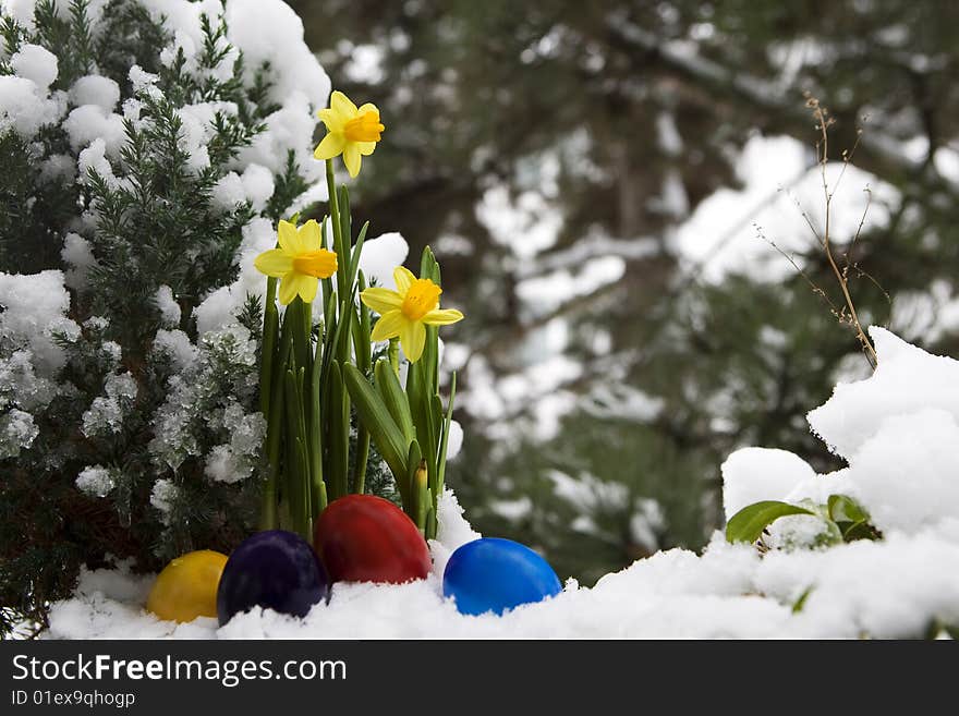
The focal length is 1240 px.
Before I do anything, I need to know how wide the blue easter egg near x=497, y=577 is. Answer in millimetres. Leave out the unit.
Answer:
37
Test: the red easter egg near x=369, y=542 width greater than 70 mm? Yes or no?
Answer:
No
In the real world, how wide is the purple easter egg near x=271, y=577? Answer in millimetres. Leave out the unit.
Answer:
49
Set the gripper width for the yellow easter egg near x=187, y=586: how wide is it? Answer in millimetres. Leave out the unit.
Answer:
44
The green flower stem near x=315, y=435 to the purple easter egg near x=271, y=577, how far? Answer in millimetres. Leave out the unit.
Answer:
98
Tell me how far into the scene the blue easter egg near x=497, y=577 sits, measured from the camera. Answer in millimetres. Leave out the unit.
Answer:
593
